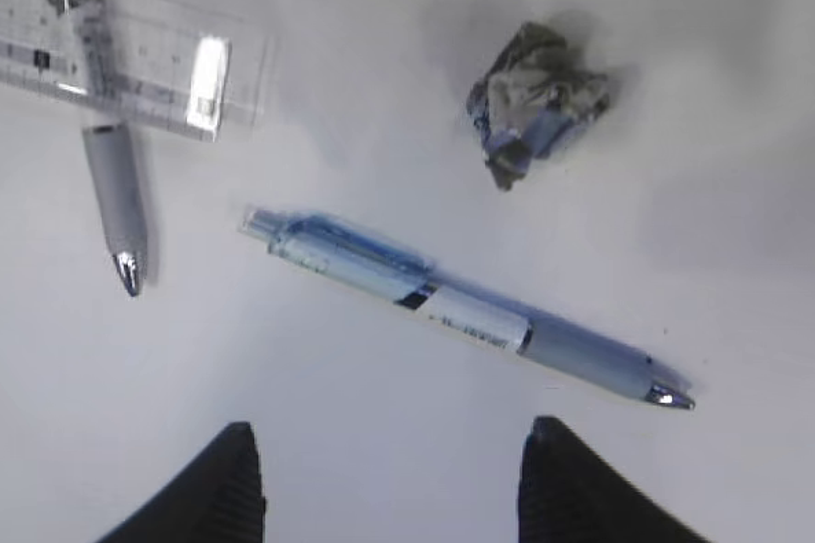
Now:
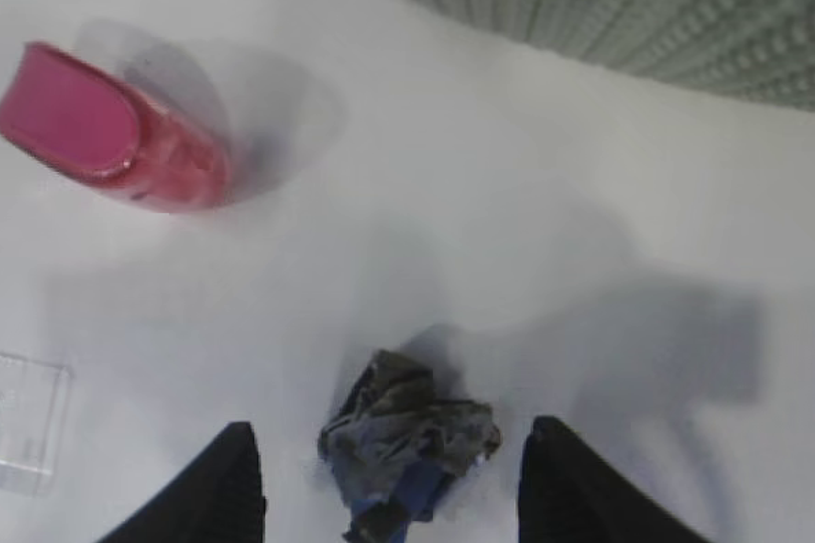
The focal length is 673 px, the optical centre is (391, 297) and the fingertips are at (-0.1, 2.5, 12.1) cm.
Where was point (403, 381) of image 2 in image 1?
[544, 46]
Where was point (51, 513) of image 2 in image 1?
[263, 141]
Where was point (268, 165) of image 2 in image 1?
out of view
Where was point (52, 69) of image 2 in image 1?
out of view
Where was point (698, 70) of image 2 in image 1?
out of view
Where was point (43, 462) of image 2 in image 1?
[257, 103]
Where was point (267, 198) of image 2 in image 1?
out of view
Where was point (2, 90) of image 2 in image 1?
out of view
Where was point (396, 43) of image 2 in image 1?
out of view
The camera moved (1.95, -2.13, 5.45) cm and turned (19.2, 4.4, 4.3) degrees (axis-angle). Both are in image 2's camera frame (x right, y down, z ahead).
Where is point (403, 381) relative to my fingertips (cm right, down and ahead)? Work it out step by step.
Match in image 1: (544, 46)
Lens distortion: small
Corrected for the turn = (544, 46) rotated by (-19.2, -4.4, -4.3) degrees = (472, 276)
Parallax in y = 276 - 381 = -105 px
Pixels from centre = 276 - 297 = -21 px
Depth = (focal length * move down - pixels from centre * move ahead) / parallax = (673 * (-2.13) - (-21) * 5.45) / (-105) = (-1433.49 - (-114.45)) / (-105) = -1319.04 / (-105) = 12.6 cm
Right of the camera = (x - centre x) * depth / focal length = (403 - 391) * 12.6 / 673 = 0.2 cm
Down from the camera = (y - centre y) * depth / focal length = (381 - 297) * 12.6 / 673 = 1.6 cm
Offset = (right, down, depth) - fingertips = (0.2, 1.6, 12.6) - (-0.1, 2.5, 12.1) = (0.3, -0.9, 0.5) cm
Is that point where the fingertips would close? maybe
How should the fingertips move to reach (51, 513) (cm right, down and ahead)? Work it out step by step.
Match in image 1: (263, 141)
Lens distortion: small
Corrected for the turn = (263, 141) rotated by (-19.2, -4.4, -4.3) degrees = (208, 381)
Parallax in x = 208 - 51 = 157 px
Pixels from centre = 208 - 391 = -183 px
Depth = (focal length * move right - pixels from centre * move ahead) / parallax = (673 * 1.95 - (-183) * 5.45) / 157 = (1312.35 - (-997.35)) / 157 = 2309.7 / 157 = 14.7 cm
Right of the camera = (x - centre x) * depth / focal length = (51 - 391) * 14.7 / 673 = -7.4 cm
Down from the camera = (y - centre y) * depth / focal length = (513 - 297) * 14.7 / 673 = 4.7 cm
Offset = (right, down, depth) - fingertips = (-7.4, 4.7, 14.7) - (-0.1, 2.5, 12.1) = (-7.3, 2.2, 2.6) cm
Is that point where the fingertips would close? no
